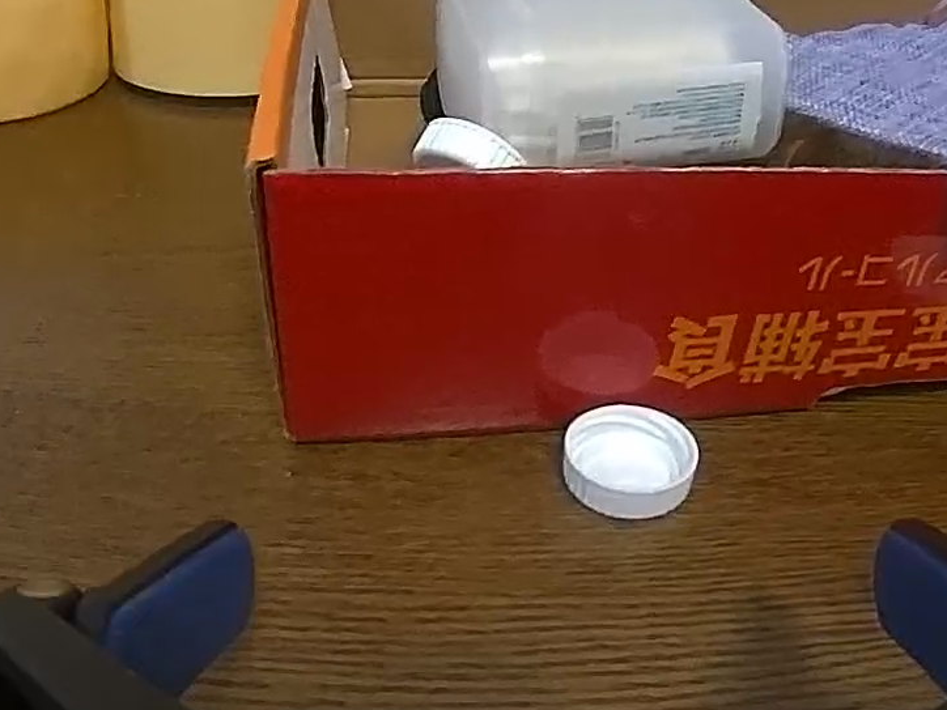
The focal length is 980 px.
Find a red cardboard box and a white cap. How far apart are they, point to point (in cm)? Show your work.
Red cardboard box: pixel (429, 302), depth ≈ 20.4 cm
White cap: pixel (633, 462), depth ≈ 21.2 cm
Difference across the image ≈ 5.6 cm
Depth difference = 21.2 - 20.4 = 0.8 cm
Straight-line distance = √(difference across the image² + depth difference²) = √(5.6² + 0.8²) = 5.7 cm
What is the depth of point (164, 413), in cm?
22.7
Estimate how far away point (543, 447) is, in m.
0.228
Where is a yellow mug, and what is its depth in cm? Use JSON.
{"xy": [8, 1], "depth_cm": 34.9}
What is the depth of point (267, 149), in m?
0.190
